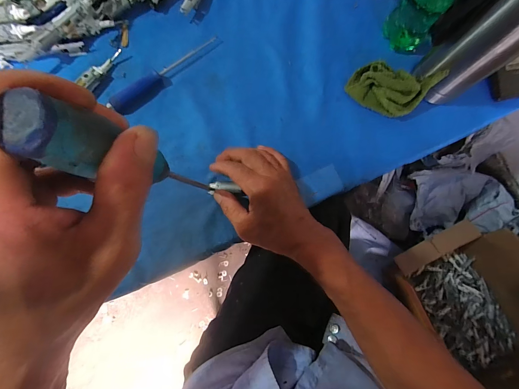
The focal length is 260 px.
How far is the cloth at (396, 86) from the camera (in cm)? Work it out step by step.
Opposite edges: (345, 91), (448, 71)
Actual size ≈ 15.0 cm
Apparent size = √((448 - 345)² + (91 - 71)²) = 105 px
Distance = focal length × actual size / apparent size = 260 × 15.0 / 105 = 37.1 cm
